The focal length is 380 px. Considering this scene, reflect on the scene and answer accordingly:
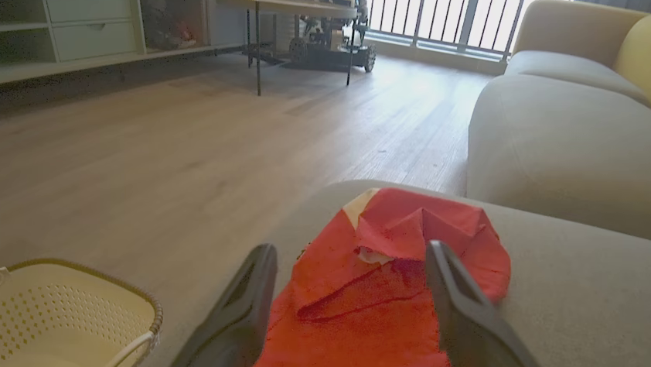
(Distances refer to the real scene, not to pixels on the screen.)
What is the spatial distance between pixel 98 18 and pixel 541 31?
2.347m

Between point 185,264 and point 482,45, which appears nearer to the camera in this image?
point 185,264

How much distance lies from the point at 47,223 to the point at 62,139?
53.9cm

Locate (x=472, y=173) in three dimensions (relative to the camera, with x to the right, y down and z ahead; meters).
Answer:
(0.387, -0.027, 0.990)

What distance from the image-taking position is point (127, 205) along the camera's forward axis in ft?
3.426

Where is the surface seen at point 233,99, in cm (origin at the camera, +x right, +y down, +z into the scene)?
(-45.6, -41.1, 190.3)

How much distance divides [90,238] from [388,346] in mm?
920

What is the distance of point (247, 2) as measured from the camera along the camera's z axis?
71.94 inches

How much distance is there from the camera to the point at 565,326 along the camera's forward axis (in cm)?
26.6

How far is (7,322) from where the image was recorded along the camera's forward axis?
63.2 cm

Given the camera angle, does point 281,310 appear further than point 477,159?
No

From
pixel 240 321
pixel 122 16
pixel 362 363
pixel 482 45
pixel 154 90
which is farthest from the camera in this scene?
pixel 482 45

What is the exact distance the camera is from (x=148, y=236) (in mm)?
944

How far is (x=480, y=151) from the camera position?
0.956m

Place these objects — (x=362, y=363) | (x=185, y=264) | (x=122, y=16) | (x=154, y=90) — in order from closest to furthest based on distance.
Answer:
(x=362, y=363)
(x=185, y=264)
(x=122, y=16)
(x=154, y=90)

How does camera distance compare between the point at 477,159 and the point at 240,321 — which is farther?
the point at 477,159

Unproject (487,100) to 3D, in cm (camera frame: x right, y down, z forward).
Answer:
(52.0, -26.8, 120.4)

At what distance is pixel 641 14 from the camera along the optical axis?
6.248ft

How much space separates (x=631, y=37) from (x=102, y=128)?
2528 millimetres

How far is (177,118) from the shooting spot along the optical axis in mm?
1617

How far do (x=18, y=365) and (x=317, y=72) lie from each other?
2.238 metres

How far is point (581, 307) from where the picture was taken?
285 mm

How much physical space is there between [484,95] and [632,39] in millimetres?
1215
